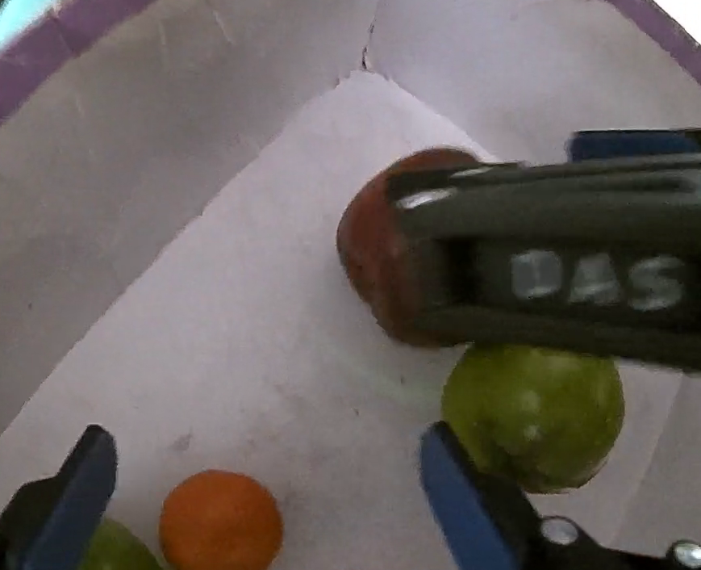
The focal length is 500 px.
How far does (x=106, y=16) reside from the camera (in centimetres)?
8.7

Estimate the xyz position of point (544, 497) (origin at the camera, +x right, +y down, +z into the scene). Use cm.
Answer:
(8.3, 8.5, 18.2)

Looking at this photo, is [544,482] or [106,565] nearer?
[106,565]

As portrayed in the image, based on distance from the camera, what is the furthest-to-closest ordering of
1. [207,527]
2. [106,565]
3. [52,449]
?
[52,449] > [207,527] > [106,565]

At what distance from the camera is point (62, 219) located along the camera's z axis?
115mm

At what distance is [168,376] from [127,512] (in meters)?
0.051

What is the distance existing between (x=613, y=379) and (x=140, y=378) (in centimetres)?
16.2

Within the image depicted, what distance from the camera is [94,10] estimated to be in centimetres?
8.3

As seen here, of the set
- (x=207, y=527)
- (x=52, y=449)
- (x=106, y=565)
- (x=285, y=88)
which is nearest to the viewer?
(x=106, y=565)

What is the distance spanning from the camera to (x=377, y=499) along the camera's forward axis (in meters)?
0.168

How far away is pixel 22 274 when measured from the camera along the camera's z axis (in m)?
0.111

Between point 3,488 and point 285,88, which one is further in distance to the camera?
point 285,88

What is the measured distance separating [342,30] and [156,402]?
0.525 feet

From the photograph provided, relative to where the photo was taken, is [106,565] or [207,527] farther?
[207,527]

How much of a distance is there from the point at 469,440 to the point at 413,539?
0.049 meters

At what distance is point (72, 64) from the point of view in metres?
0.086

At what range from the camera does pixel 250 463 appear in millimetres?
162

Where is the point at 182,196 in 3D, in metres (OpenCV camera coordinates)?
(-0.059, -0.032, 0.168)

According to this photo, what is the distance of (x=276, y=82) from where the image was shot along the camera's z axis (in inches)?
6.76

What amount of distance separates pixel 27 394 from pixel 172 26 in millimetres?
131

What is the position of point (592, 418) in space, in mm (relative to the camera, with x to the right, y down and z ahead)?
(76, 39, 137)

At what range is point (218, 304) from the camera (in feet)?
0.584

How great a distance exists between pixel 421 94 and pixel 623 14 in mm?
108
